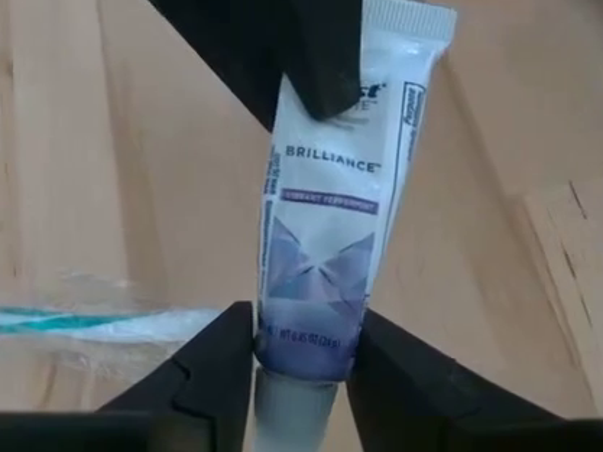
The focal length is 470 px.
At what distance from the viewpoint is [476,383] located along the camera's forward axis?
0.069 metres

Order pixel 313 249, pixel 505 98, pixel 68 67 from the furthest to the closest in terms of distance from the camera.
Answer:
1. pixel 68 67
2. pixel 505 98
3. pixel 313 249

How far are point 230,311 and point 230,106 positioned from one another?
0.116 metres

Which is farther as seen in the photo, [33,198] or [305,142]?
[33,198]

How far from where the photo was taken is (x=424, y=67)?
0.319ft

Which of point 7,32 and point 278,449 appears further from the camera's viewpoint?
point 7,32

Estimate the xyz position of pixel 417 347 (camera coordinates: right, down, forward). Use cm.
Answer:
(2.0, 2.1, 8.2)

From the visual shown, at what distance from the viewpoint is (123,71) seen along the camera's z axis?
0.203 meters

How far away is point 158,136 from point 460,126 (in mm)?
117

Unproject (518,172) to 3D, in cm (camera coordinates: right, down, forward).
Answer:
(7.4, -1.8, 16.9)

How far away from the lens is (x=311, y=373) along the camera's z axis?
87mm

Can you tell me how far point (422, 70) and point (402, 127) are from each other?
0.043 feet

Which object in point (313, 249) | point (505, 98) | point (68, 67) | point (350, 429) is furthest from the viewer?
point (68, 67)

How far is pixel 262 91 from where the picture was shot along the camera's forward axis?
0.098 m

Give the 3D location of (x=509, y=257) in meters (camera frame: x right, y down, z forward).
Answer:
(0.068, 0.011, 0.160)

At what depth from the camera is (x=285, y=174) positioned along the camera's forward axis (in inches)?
3.54

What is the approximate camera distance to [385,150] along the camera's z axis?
92mm

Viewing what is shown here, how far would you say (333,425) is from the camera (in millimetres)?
149

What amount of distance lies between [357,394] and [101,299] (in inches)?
4.58

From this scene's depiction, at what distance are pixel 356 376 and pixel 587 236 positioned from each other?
0.108 meters

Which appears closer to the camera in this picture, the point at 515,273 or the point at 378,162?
the point at 378,162

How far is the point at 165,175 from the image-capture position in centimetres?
18.4
